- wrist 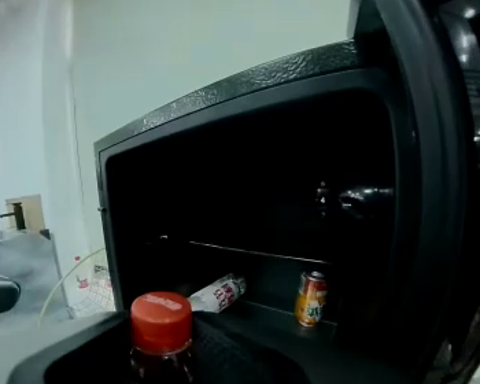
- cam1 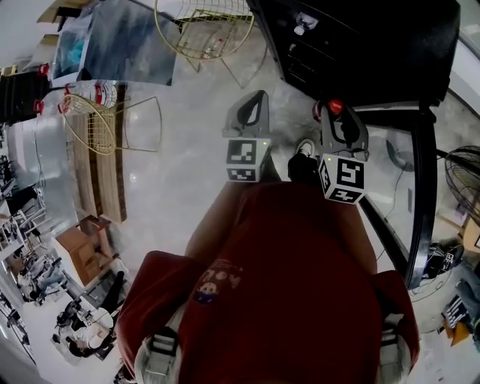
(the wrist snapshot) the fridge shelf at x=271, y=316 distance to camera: 0.44 m
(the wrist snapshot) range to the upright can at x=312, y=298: 0.38 m
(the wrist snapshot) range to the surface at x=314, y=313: 0.38 m
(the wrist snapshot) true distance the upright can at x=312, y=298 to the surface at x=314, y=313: 0.03 m
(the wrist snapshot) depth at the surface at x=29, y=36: 0.73 m
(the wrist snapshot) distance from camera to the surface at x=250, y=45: 0.79 m
